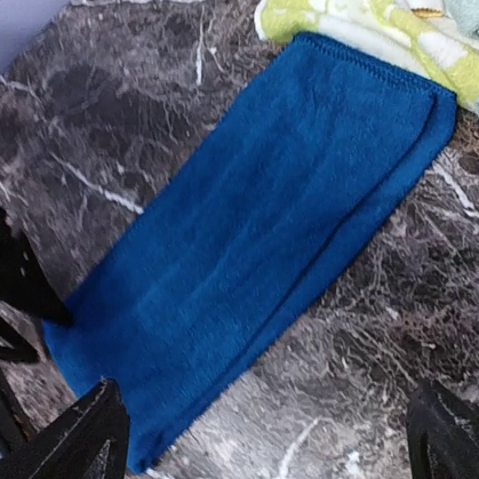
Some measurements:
What about the blue towel @ column 328, row 138, within 14 cm of the jaw tips? Yes or no? No.
